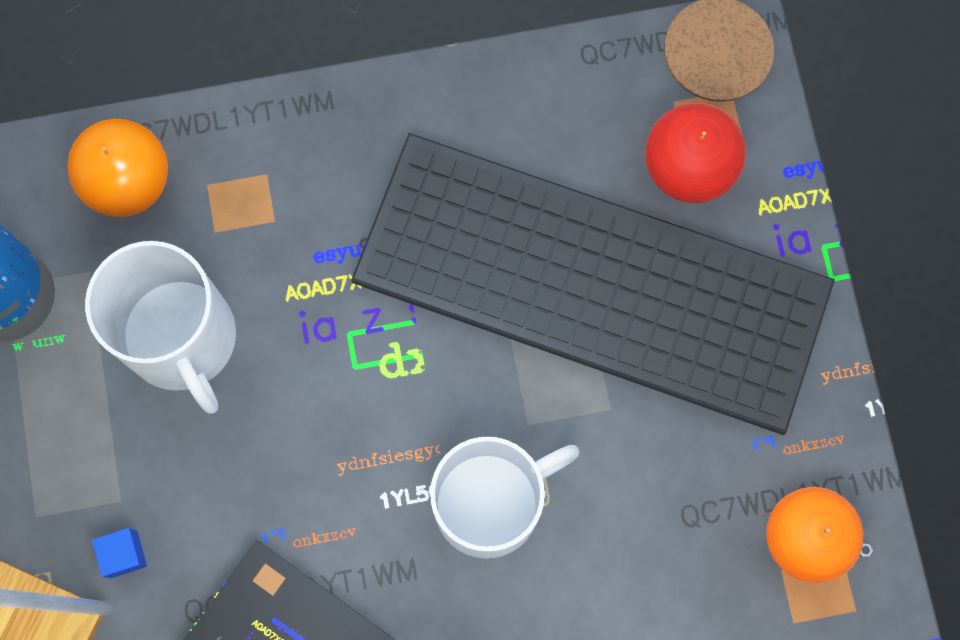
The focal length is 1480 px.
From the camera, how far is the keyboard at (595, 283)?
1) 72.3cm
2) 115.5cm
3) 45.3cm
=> 2)
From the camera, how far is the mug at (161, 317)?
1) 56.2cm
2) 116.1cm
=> 2)
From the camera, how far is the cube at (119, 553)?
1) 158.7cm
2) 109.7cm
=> 2)
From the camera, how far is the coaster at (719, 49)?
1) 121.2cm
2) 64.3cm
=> 1)
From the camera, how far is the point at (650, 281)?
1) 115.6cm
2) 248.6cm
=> 1)
